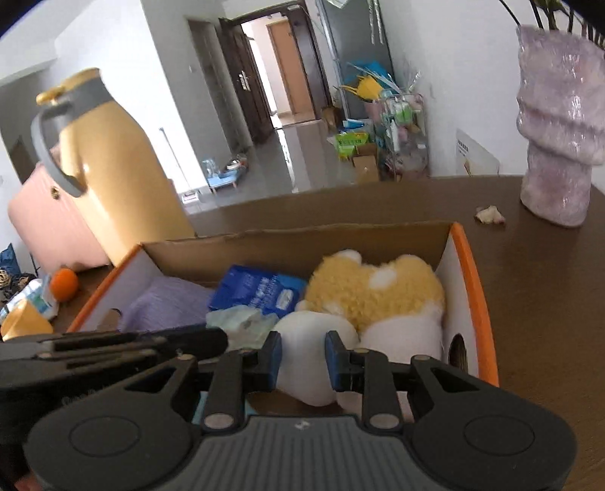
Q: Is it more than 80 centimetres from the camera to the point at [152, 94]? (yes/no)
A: Yes.
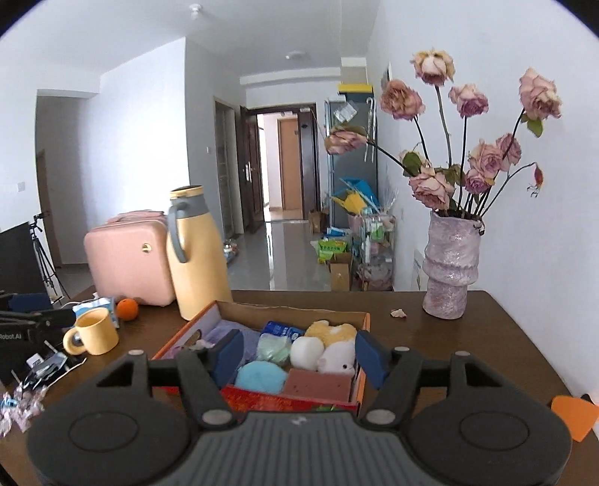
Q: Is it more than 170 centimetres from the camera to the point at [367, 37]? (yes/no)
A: Yes.
